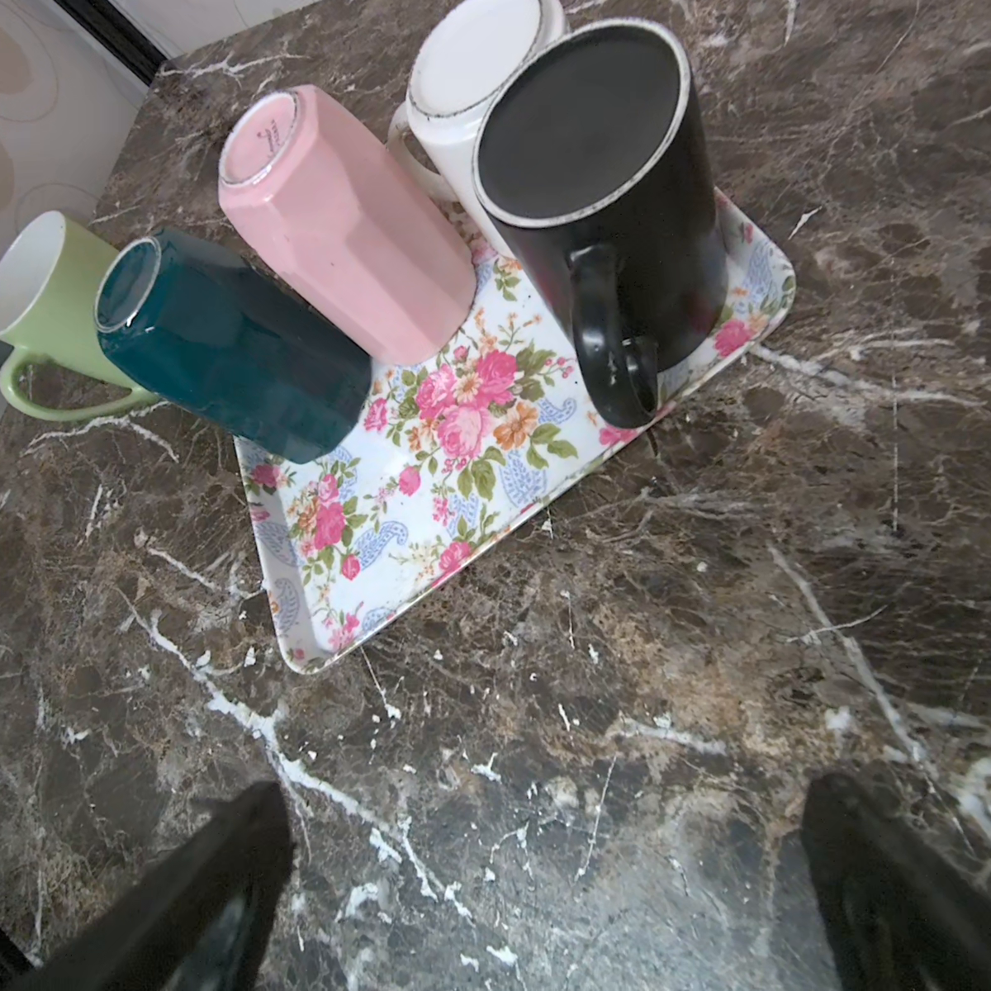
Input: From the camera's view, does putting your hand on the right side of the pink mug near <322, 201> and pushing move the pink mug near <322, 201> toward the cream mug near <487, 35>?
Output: No.
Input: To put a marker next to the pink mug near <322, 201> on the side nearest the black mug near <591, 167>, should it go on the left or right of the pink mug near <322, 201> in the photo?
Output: Right.
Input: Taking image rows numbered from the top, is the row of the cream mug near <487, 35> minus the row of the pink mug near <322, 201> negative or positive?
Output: Negative.
